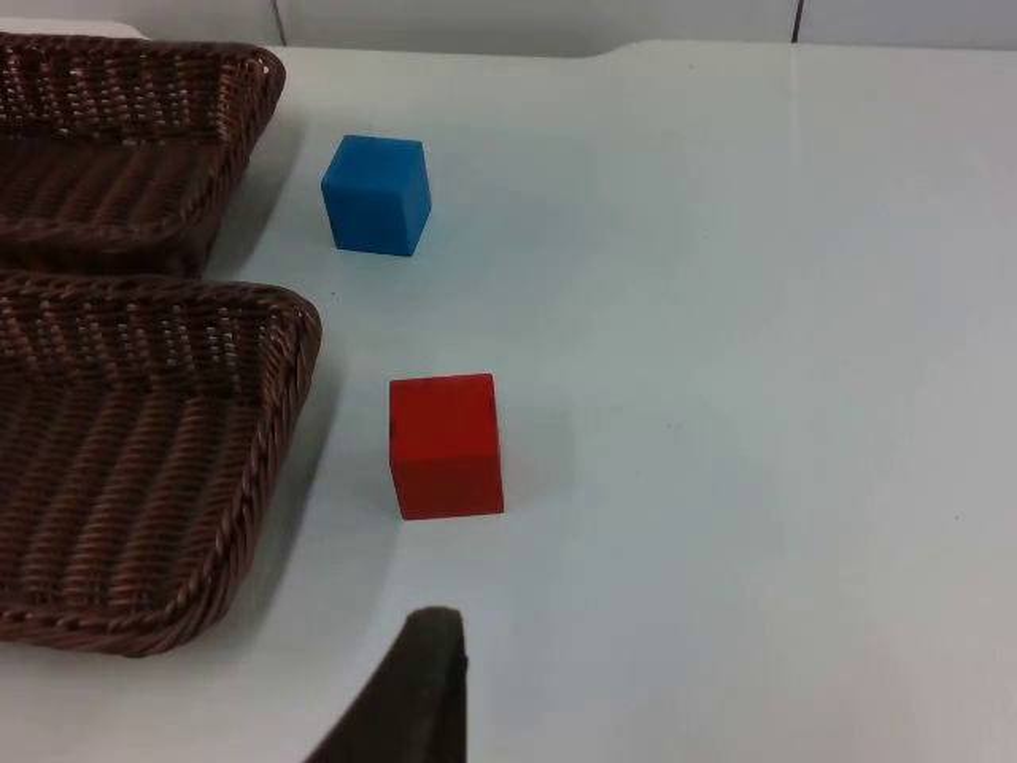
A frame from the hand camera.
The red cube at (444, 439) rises 0.05 m from the tabletop.
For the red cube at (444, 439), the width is 0.05 m.
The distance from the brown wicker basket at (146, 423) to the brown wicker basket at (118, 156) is 0.24 m.
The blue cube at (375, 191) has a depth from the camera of 0.56 m.
